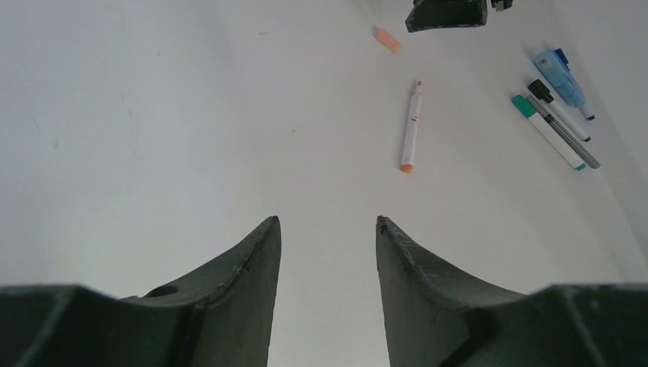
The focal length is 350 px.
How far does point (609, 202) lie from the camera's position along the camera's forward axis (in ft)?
1.391

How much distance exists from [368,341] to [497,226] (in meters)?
0.192

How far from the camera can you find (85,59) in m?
0.322

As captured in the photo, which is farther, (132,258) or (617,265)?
(617,265)

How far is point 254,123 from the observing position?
345 mm

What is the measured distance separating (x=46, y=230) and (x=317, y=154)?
240 millimetres

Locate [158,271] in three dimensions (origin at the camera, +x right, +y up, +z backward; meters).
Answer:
(-0.141, -0.075, -0.296)

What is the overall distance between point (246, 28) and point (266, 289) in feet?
1.078

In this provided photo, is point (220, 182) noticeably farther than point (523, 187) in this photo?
No

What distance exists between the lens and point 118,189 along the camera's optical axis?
0.995 feet

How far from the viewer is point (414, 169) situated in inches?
14.68

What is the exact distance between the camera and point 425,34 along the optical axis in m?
0.420

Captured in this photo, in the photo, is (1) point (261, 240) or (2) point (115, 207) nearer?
(1) point (261, 240)

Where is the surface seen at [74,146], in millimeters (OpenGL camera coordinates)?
(-218, 32, -303)

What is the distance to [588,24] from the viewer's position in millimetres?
492

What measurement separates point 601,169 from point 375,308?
1.165 feet

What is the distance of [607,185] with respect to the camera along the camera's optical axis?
0.430 meters

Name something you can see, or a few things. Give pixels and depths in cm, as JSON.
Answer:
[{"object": "teal-capped pen", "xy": [552, 134], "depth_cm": 41.8}, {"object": "black-capped pen", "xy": [558, 110], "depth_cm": 43.2}, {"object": "thick light-blue pen", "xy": [560, 70], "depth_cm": 42.8}]
